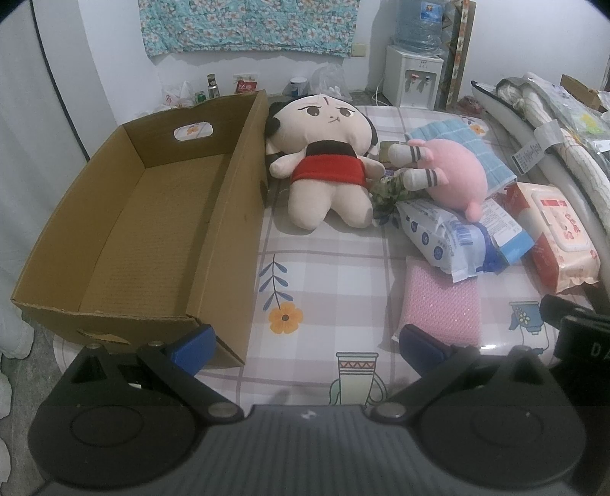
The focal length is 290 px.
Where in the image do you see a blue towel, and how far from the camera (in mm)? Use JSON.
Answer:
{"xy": [480, 153], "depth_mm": 342}

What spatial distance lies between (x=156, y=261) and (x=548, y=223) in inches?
21.57

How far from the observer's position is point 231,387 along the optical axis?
238 mm

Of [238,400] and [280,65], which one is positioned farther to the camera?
[280,65]

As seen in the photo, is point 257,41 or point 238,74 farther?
point 238,74

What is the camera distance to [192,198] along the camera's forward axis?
1.341 ft

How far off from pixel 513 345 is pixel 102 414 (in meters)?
0.339

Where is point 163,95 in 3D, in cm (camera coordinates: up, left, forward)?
(97.1, 85.7, 130.2)

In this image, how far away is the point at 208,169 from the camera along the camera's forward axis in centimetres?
44.7

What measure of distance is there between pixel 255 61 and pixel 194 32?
43.0 centimetres

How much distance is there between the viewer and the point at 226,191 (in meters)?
0.231

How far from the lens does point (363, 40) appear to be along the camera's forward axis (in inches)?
48.25

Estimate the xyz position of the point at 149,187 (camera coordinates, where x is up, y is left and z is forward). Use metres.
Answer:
(0.130, 0.286, 0.438)

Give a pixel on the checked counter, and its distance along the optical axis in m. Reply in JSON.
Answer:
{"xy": [324, 252], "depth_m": 0.327}

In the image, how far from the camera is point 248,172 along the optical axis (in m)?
0.289

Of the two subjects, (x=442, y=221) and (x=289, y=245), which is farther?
(x=289, y=245)

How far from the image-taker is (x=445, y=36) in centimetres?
100.4

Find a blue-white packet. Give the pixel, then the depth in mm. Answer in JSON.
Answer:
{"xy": [442, 237], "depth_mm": 260}

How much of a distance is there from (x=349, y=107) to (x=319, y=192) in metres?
0.149

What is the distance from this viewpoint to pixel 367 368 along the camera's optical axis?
0.246m
